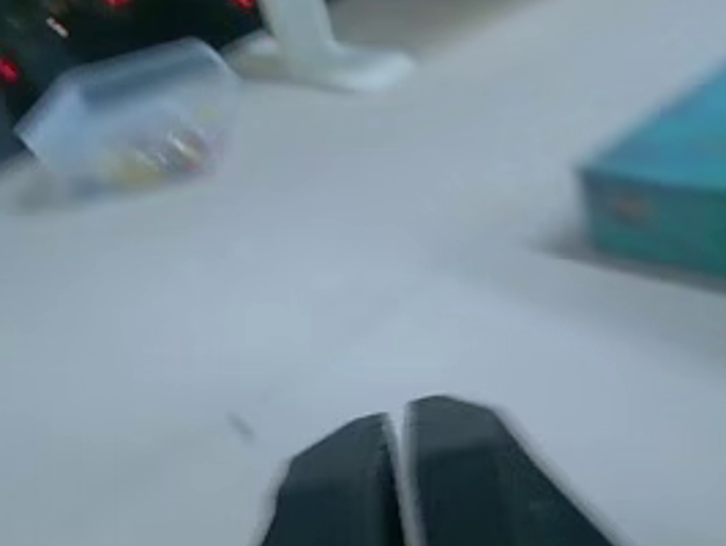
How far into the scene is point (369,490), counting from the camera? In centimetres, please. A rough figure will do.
8
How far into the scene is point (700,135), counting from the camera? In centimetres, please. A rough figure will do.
35
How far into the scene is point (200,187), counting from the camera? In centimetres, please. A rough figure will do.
53
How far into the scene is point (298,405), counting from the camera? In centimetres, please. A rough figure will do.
33
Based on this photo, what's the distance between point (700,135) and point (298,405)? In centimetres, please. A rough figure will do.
15
